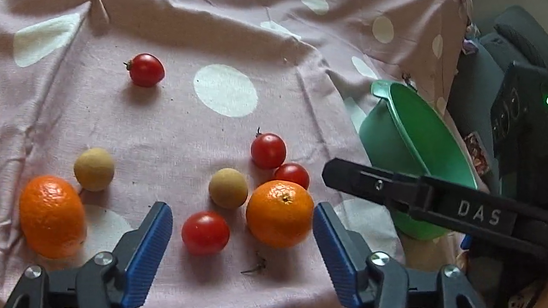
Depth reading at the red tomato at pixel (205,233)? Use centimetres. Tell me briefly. 13.9 cm or so.
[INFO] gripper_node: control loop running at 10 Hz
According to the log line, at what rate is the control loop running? The control loop is running at 10 Hz.
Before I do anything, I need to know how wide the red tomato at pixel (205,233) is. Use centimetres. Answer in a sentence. It's about 2.9 cm across.
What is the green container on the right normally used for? It is normally used for holding things such as food.
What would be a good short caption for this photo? Robot gripper over scattered fruit
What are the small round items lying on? A pale pink cloth with white dots
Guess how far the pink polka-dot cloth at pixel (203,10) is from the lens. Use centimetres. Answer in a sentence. The camera is 26.2 cm from the pink polka-dot cloth at pixel (203,10).
